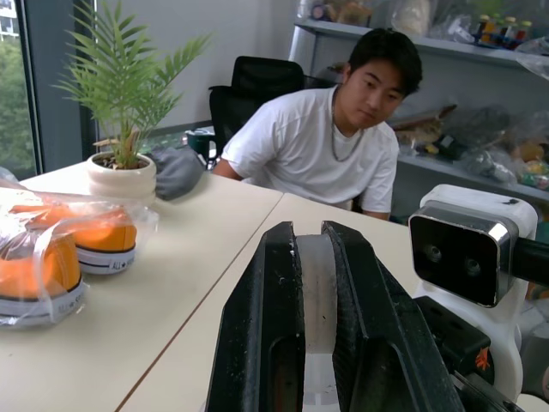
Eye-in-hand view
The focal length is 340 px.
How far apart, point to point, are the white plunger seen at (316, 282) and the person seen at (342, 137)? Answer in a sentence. distance from the white plunger seen at (316, 282) to the person seen at (342, 137) is roughly 96.2 cm
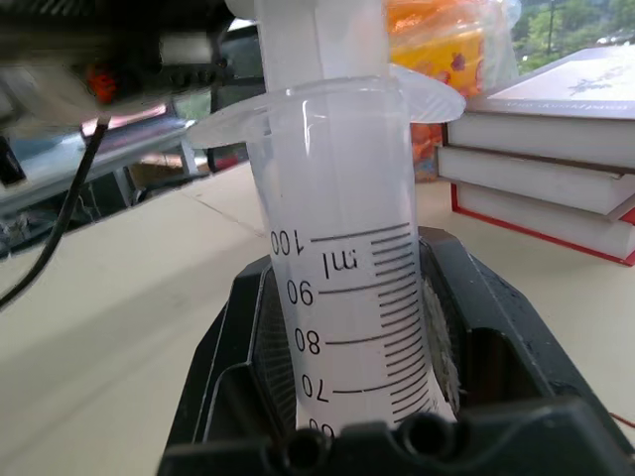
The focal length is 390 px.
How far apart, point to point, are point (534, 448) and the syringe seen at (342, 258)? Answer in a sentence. distance from point (534, 448) to the syringe seen at (342, 258) is roughly 4.1 cm
